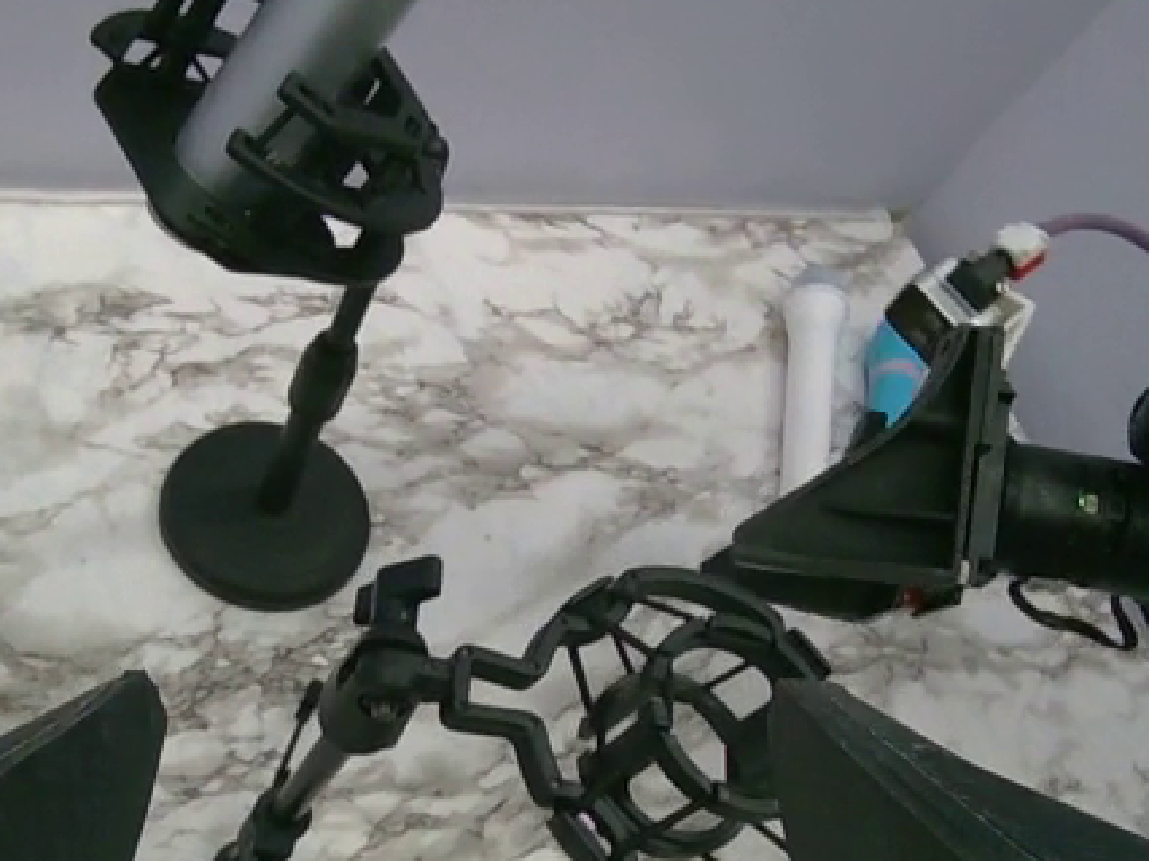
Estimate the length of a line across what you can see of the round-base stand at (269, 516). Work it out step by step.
Real size ≈ 10.8 cm
Edge pixels: (160, 516), (367, 516)
Size in pixels = 367 − 160 = 207 px
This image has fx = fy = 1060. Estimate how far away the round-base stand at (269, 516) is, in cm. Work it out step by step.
Distance from the camera = focal length × real size ÷ size in pixels = 1060 × 10.8 ÷ 207 = 55.3 cm
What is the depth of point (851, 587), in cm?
47.0
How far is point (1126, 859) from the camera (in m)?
0.082
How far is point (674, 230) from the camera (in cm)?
81.8
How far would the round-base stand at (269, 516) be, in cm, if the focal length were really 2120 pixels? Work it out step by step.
Distance from the camera = focal length × real size ÷ size in pixels = 2120 × 10.8 ÷ 207 = 110.6 cm
